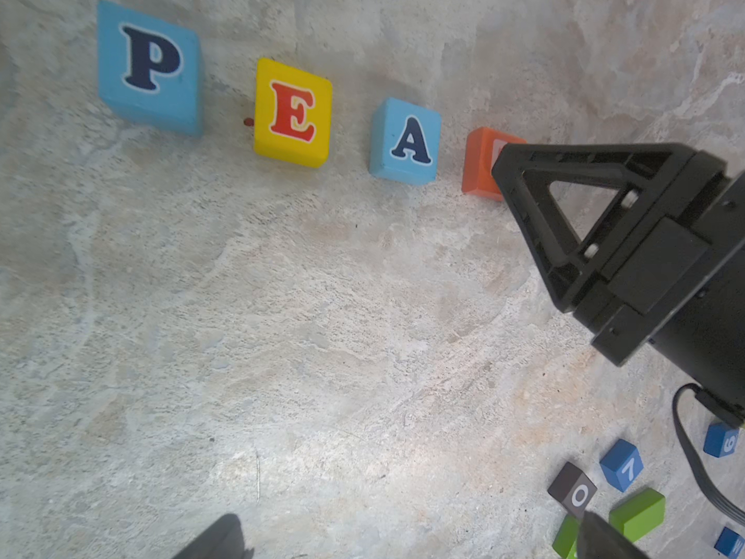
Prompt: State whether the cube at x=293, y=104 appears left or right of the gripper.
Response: left

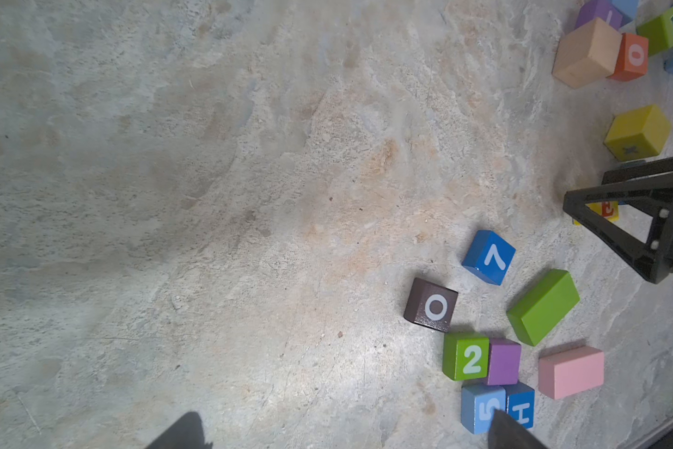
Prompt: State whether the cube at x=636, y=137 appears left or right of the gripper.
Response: right

